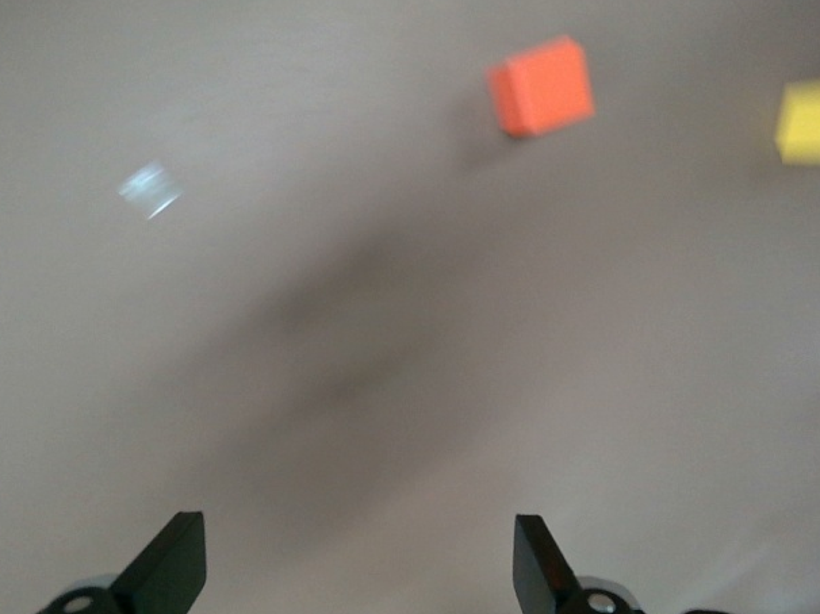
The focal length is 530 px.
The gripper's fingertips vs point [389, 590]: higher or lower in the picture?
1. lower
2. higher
2. higher
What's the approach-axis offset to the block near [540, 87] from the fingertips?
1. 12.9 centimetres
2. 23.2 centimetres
2. 23.2 centimetres
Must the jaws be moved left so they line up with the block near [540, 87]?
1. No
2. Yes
1. No
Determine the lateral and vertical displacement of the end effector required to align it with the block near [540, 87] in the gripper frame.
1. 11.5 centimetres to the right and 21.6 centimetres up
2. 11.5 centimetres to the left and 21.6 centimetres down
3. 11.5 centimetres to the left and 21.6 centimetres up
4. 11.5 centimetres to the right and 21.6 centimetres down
1. 11.5 centimetres to the right and 21.6 centimetres up
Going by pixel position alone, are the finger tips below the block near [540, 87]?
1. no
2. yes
2. yes
